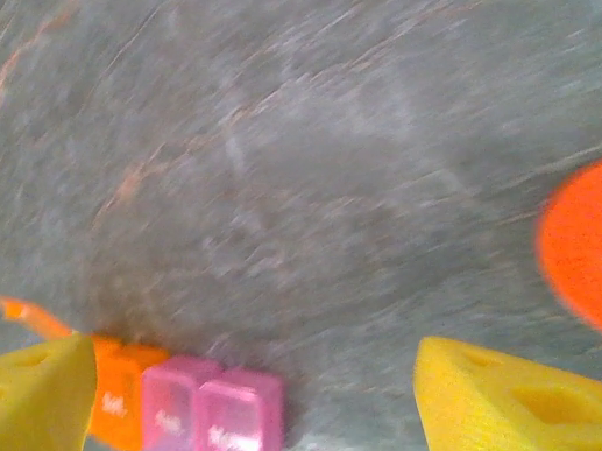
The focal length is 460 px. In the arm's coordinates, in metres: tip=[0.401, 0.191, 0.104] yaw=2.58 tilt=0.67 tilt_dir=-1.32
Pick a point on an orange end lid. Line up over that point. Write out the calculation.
Orange end lid: pixel (579, 238)
Going straight down, the gripper lands at: (369, 280)
Error right in the picture ≈ 0.062 m
Error up in the picture ≈ 0.021 m
Picture right, in the arm's axes = (cos(yaw), sin(yaw)) = (cos(2.58), sin(2.58)) = (-0.846, 0.533)
Picture up, in the arm's axes = (-sin(yaw), cos(yaw)) = (-0.533, -0.846)
Move = error right × picture right + error up × picture up = 0.062 × (-0.846, 0.533) + 0.021 × (-0.533, -0.846) = (-0.064, 0.015) m
Target = tip + move = (0.401, 0.191) + (-0.064, 0.015) = (0.337, 0.206) m
Distance to move = √((-0.064)² + 0.015²) = 0.066 m
Lined up before the move (within 0.02 m)? 0.066 ≥ 0.02, so no
